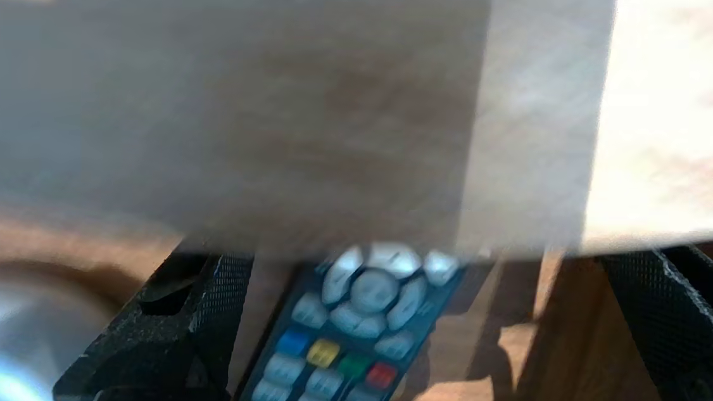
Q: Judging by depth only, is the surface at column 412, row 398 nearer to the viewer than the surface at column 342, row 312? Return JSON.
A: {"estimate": false}
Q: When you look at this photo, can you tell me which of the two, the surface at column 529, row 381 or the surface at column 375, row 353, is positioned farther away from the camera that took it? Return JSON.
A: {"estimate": "surface at column 529, row 381"}
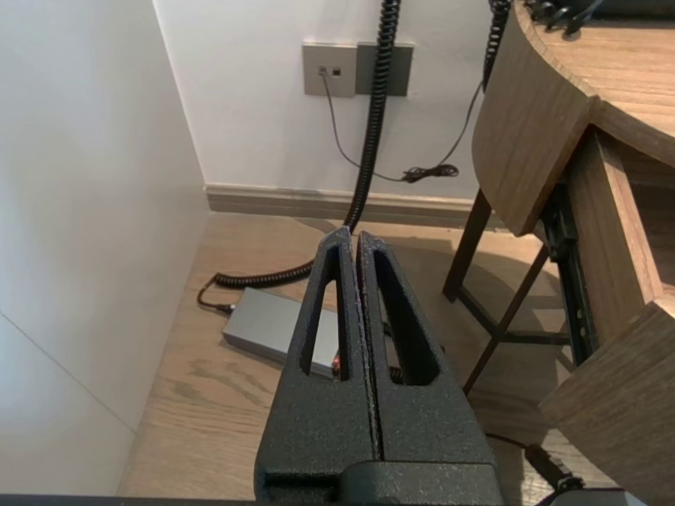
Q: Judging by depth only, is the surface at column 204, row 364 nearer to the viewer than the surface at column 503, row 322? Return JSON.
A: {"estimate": false}
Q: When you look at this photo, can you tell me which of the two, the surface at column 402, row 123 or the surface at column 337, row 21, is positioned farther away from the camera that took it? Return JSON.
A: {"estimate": "surface at column 402, row 123"}
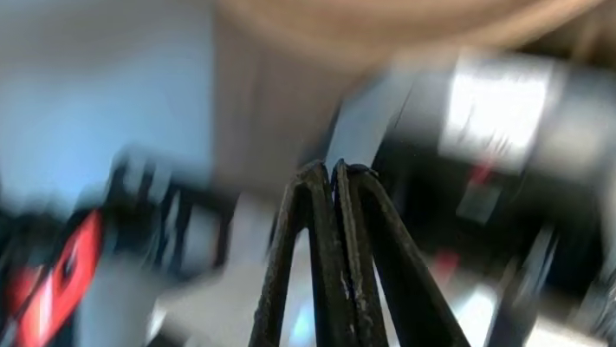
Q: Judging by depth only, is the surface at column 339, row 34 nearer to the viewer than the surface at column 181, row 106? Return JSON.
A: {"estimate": true}
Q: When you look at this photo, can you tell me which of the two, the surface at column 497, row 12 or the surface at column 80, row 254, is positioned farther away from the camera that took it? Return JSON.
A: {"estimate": "surface at column 80, row 254"}
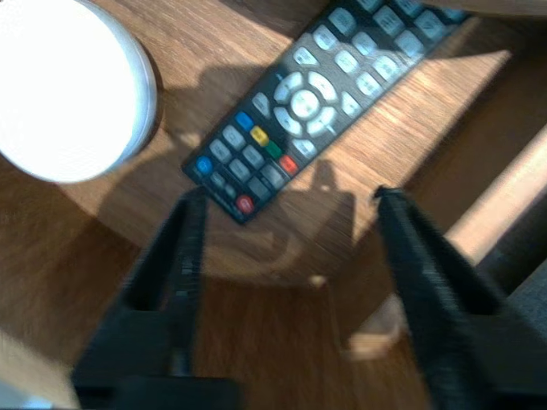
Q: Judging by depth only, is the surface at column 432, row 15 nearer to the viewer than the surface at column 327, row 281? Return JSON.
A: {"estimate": true}
